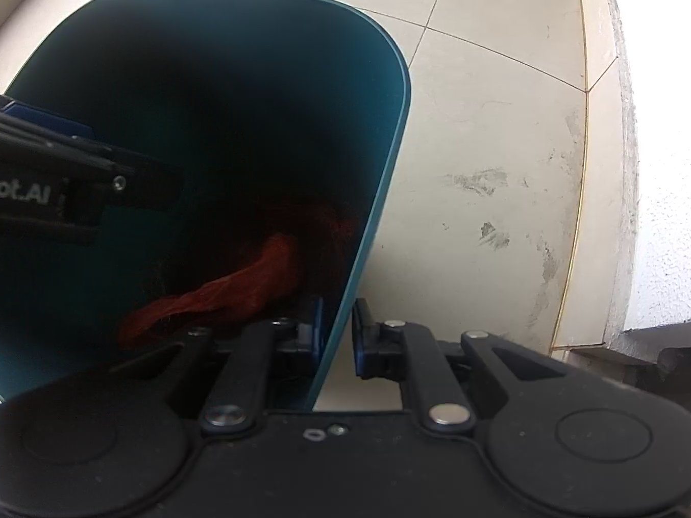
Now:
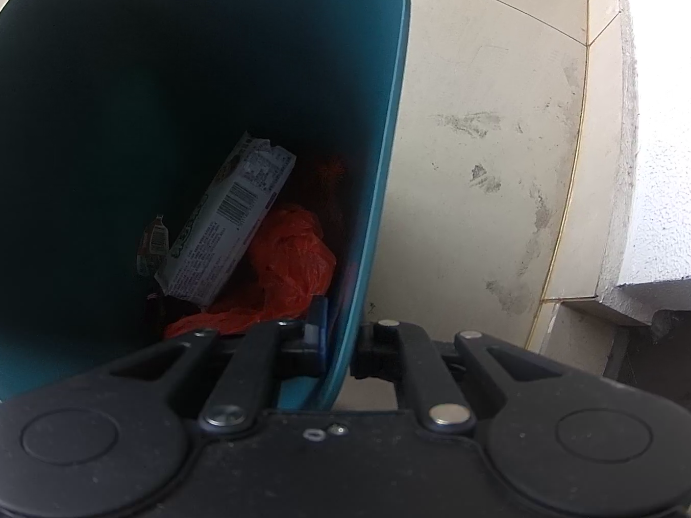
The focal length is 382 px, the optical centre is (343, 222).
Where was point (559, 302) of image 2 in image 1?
[568, 349]
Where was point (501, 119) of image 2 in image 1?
[508, 175]
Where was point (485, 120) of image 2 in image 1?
[492, 177]
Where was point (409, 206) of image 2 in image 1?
[422, 267]
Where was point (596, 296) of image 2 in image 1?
[603, 343]
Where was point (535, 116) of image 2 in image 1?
[539, 169]
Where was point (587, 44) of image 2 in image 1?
[586, 90]
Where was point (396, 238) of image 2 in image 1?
[410, 299]
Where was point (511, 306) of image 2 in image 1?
hidden
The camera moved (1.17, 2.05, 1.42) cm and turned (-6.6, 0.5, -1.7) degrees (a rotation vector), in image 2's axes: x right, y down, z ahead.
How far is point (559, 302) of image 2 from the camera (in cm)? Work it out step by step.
Same point in image 1: (568, 349)
Lens distortion: too large to triangulate
Depth ≈ 33.3 cm
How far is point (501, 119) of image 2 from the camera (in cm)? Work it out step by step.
Same point in image 1: (508, 175)
Lens distortion: too large to triangulate
Depth ≈ 41.2 cm
